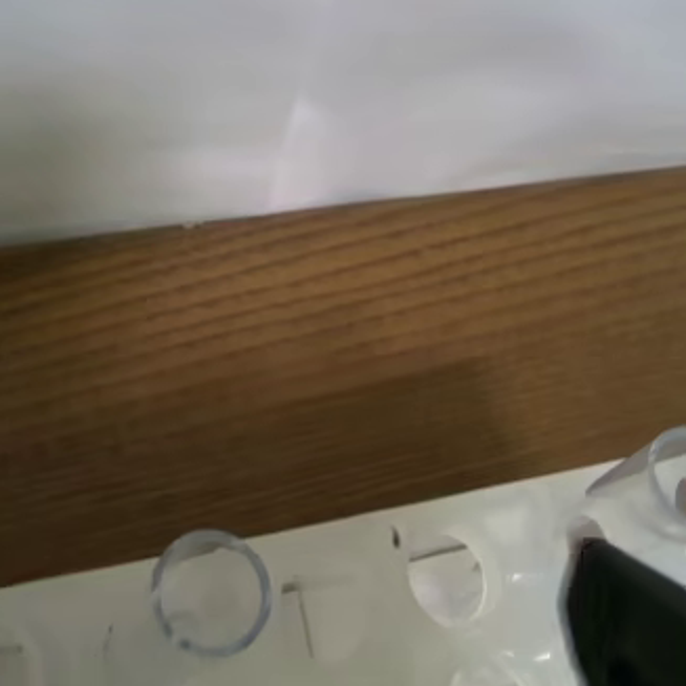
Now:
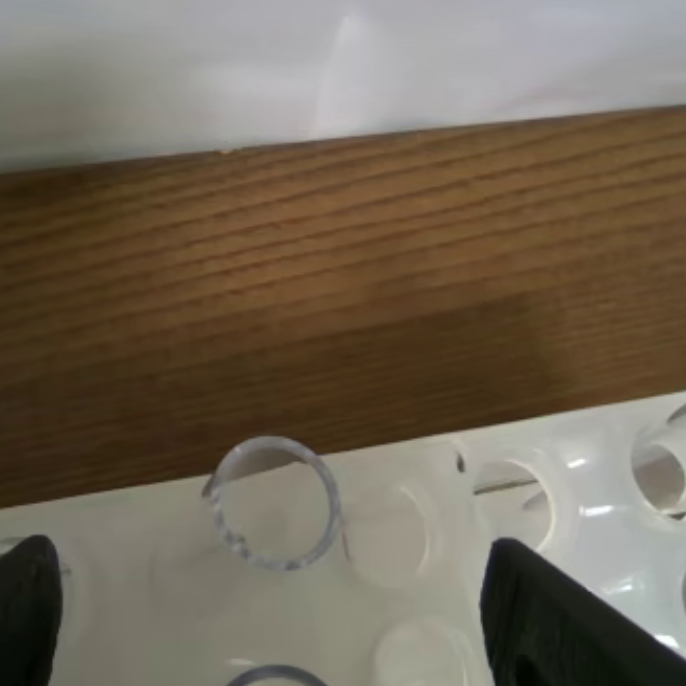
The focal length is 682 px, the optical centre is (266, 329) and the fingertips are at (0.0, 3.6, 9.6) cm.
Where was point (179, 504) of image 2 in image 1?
[133, 590]
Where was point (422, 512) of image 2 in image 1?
[363, 590]
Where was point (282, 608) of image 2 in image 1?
out of view
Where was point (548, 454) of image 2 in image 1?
[478, 526]
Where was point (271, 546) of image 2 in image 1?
[220, 628]
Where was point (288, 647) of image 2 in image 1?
out of view
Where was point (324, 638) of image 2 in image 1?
out of view
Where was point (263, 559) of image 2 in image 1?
[201, 646]
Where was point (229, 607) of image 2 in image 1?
out of view
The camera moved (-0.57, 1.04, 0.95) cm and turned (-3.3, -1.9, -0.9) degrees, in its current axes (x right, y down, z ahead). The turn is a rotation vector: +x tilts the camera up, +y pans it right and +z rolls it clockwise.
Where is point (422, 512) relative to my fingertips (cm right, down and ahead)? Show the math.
Same point in image 1: (363, 590)
Lens distortion: small
Corrected for the turn = (363, 590) rotated by (3.3, 1.9, 0.9) degrees = (380, 549)
Disparity in x = 380 - 422 = -42 px
Pixels from centre = 380 - 266 = 114 px
Depth = (focal length * move right - pixels from centre * move ahead) / disparity = (682 * (-0.57) - 114 * 0.95) / (-42) = (-388.74 - 108.3) / (-42) = -497.04 / (-42) = 11.8 cm
Right of the camera = (x - centre x) * depth / focal length = (422 - 266) * 11.8 / 682 = 2.7 cm
Down from the camera = (y - centre y) * depth / focal length = (512 - 329) * 11.8 / 682 = 3.2 cm
From the fingertips = (right, down, depth) - fingertips = (2.7, 3.2, 11.8) - (0.0, 3.6, 9.6) = (2.7, -0.4, 2.2) cm
Would the fingertips close on that exact spot? no
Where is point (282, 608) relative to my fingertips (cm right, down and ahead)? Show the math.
Same point in image 1: out of view, so can't triangulate
Depth ≈ 11.0 cm
Right of the camera = (x - centre x) * depth / focal length = (282 - 266) * 11.0 / 682 = 0.3 cm
Down from the camera = (y - centre y) * depth / focal length = (608 - 329) * 11.0 / 682 = 4.5 cm
From the fingertips = (right, down, depth) - fingertips = (0.3, 4.5, 11.0) - (0.0, 3.6, 9.6) = (0.3, 0.9, 1.4) cm
Would the fingertips close on that exact spot? maybe
